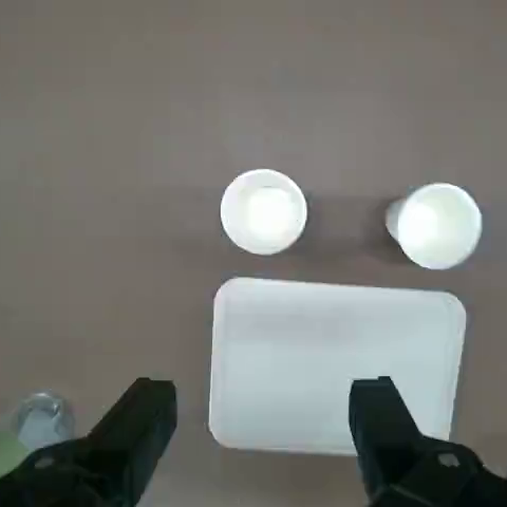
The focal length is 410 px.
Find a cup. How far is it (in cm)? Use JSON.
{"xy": [434, 224], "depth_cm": 42.7}
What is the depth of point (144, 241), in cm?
48.8
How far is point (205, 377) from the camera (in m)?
0.51
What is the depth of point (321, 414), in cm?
51.4
